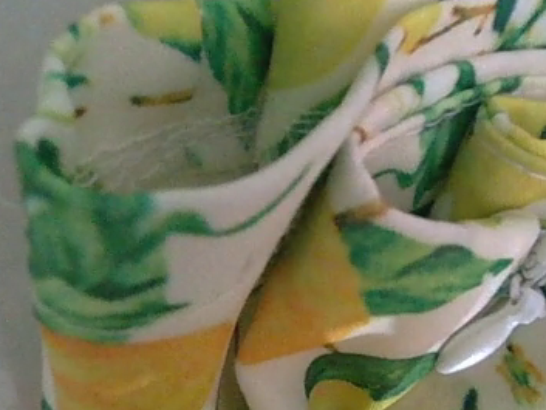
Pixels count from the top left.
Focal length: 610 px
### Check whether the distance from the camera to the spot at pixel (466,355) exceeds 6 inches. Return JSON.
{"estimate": false}

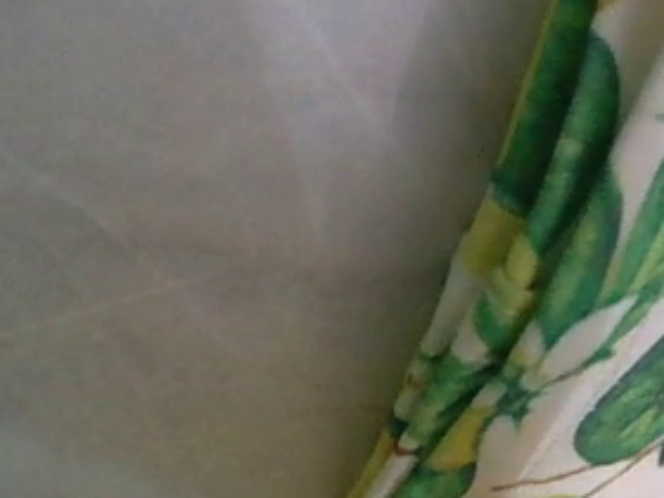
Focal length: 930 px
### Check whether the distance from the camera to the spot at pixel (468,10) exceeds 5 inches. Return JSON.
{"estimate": false}

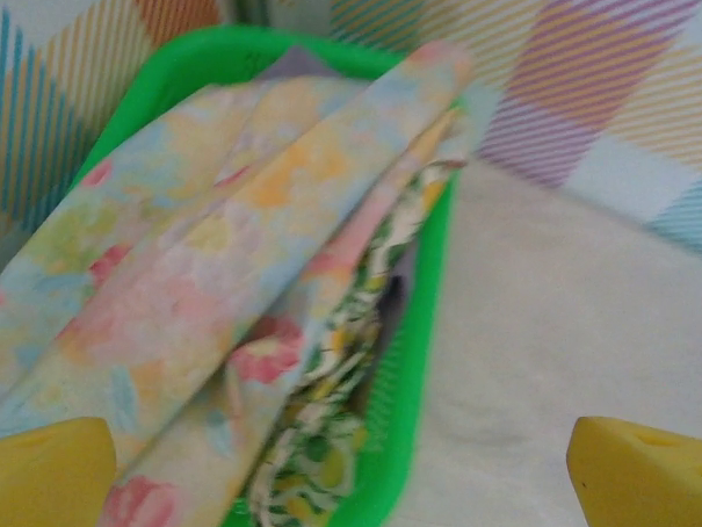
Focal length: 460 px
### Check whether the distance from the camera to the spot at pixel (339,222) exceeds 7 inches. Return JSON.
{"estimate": true}

